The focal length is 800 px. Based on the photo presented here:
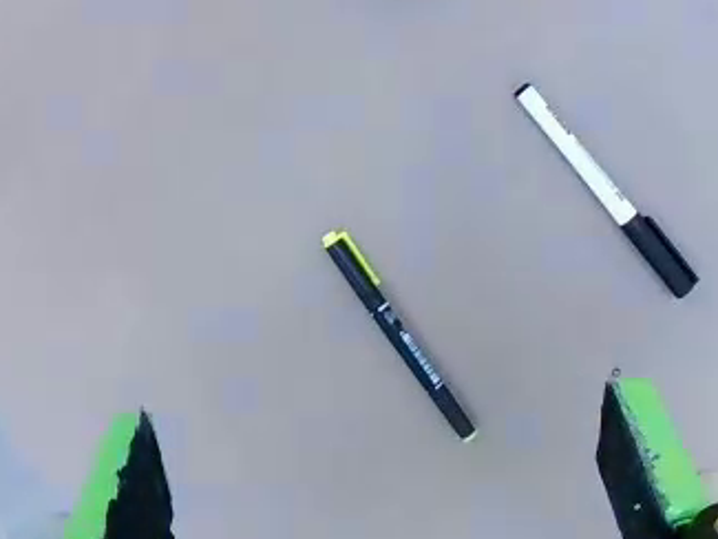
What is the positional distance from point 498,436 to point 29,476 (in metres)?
1.35

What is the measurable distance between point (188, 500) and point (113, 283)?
0.451ft

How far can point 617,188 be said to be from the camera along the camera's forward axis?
1.299 ft

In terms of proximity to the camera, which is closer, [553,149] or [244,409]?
[553,149]

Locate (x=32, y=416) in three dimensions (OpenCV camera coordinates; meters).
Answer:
(-0.204, 0.097, 0.472)

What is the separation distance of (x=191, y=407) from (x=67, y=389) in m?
0.08

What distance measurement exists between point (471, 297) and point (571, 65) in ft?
0.43

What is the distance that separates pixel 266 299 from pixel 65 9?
208 millimetres

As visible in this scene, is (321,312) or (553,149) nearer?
(553,149)

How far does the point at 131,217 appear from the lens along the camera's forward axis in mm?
442

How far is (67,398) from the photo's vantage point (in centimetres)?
46.6

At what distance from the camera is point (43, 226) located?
0.45 metres

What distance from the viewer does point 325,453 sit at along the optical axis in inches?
17.50

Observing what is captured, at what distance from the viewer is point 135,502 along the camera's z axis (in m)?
0.13

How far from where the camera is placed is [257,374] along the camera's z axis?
44.4 centimetres

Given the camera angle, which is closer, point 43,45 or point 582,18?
point 582,18

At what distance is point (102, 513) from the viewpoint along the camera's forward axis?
11.5 cm

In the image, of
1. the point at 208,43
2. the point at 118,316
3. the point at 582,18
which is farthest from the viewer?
the point at 118,316

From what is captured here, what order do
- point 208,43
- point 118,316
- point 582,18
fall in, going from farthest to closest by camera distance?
point 118,316
point 208,43
point 582,18

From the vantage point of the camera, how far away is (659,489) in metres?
0.11

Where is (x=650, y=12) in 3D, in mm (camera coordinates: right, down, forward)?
(154, -131, 383)

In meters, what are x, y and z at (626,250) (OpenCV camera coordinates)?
(0.140, -0.008, 0.404)

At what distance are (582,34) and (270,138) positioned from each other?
174 millimetres
